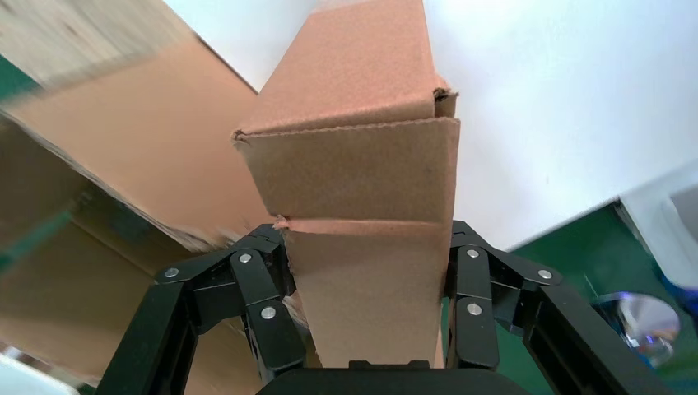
Pixel (39, 336) is at a depth of 401 mm.
Pixel (80, 372) has a depth from the camera of 401 mm.
Comparing pixel (142, 253) and pixel (114, 328), the more distant object is pixel (142, 253).
Measured in 3D, the distance from pixel (88, 372) to pixel (80, 372) is 8 mm.
A straight line from pixel (39, 336) to pixel (259, 45) would be 405 mm long.
